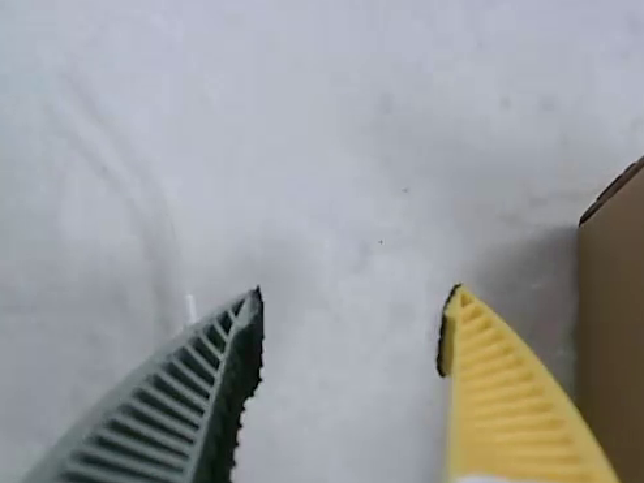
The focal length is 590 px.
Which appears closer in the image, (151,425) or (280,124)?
(151,425)

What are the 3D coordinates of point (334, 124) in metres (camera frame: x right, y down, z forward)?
(0.004, -0.042, 0.211)

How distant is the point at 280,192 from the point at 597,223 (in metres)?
0.099

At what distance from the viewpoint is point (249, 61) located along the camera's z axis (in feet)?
0.724

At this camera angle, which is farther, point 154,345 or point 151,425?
point 154,345

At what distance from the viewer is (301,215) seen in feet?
0.648

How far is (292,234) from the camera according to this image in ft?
0.640

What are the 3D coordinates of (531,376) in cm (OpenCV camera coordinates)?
(3.8, 2.5, 11.0)

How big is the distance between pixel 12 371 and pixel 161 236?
0.195 feet

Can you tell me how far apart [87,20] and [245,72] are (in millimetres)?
68

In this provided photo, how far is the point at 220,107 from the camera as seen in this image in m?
0.213

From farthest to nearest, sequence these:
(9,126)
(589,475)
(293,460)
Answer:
(9,126) > (293,460) > (589,475)

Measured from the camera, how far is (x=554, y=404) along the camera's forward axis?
0.340ft

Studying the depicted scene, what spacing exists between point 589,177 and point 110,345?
0.551 feet

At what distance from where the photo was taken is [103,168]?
0.664 ft

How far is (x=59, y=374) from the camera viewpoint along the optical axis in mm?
177

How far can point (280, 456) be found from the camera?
0.171 metres

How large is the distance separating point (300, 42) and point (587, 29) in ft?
0.367

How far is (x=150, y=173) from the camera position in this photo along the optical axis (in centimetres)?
20.2

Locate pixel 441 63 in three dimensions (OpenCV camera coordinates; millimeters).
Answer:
(45, -68, 222)

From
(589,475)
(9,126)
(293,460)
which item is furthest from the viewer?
(9,126)

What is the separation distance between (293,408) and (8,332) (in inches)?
3.59
